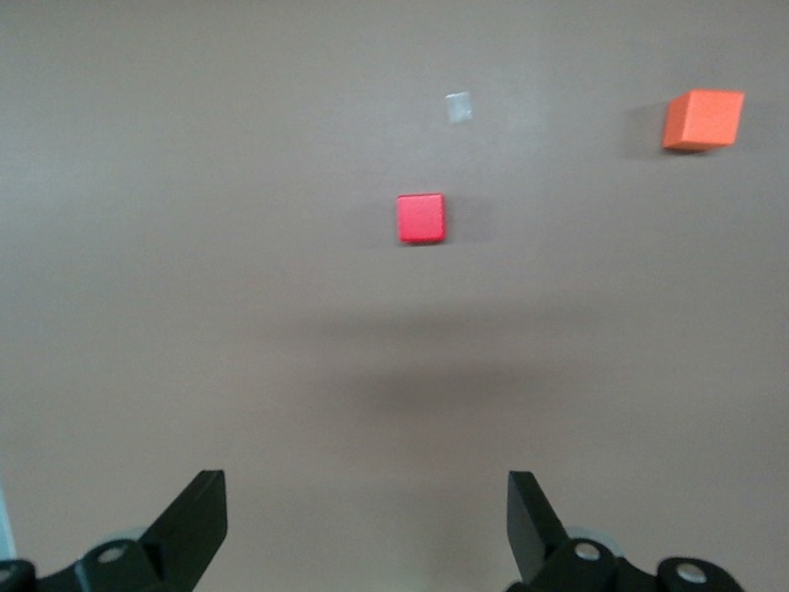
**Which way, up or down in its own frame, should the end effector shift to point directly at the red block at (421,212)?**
Up.

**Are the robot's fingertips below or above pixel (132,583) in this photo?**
Above.

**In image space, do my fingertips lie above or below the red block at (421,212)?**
Below.

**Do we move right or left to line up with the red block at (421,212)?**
Right.

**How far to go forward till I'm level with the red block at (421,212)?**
35.3 cm.

